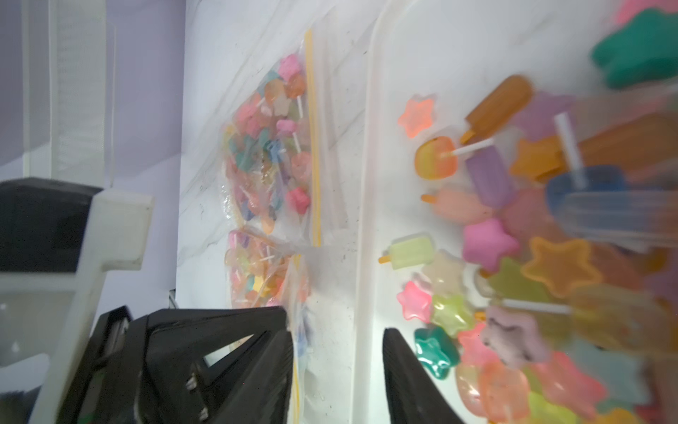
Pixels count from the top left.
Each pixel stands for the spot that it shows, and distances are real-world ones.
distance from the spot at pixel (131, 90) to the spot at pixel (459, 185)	0.670 m.
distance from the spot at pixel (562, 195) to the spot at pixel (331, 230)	0.144 m.
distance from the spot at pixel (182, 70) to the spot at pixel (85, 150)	0.282 m.
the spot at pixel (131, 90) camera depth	0.510 m.
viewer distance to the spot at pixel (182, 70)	0.562 m.
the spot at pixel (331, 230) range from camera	0.200 m.
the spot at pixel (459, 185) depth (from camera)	0.125 m.
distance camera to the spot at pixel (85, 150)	0.386 m.
